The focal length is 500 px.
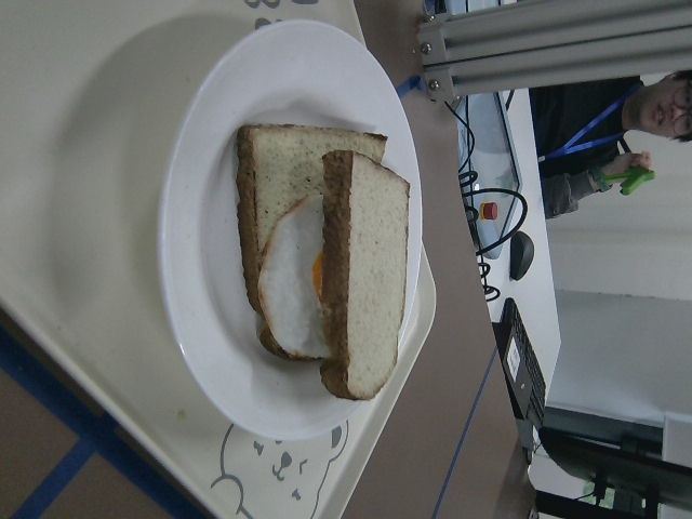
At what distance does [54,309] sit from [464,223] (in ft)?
1.432

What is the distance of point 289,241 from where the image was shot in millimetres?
269

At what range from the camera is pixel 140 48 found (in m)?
0.214

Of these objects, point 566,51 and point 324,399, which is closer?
point 324,399

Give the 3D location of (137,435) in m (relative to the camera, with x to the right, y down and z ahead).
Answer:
(-0.090, 0.075, 0.217)

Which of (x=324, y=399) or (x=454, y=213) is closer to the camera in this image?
(x=324, y=399)

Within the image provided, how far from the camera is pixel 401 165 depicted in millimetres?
354

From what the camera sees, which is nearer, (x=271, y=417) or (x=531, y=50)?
(x=271, y=417)

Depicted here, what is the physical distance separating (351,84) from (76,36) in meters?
0.154

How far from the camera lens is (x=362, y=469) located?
1.324 ft

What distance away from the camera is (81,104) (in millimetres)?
195

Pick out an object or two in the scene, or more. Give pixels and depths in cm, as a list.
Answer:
- fried egg [290,282]: 26.9 cm

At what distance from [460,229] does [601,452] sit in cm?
49.0

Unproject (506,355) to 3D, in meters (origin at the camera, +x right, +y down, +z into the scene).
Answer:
(0.275, 0.160, 0.866)

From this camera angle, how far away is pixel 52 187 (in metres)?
0.188

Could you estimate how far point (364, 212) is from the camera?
0.268m

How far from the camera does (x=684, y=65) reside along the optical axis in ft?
1.129

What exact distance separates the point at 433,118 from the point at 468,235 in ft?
0.507
